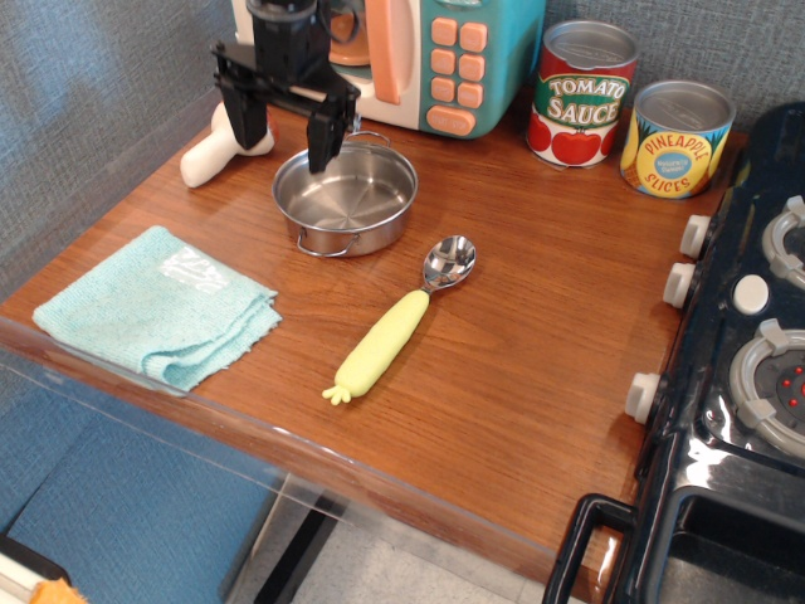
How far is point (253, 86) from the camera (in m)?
0.491
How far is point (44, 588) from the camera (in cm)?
25.6
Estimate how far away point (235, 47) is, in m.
0.487
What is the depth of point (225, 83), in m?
0.486
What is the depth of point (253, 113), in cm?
51.0
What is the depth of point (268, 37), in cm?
44.8
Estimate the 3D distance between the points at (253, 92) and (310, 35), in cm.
5.8
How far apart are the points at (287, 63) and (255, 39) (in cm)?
2.3
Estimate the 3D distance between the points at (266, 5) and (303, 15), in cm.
2.2
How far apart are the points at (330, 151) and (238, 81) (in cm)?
7.4
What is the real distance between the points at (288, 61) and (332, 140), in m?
0.055
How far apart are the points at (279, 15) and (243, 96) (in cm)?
7.5
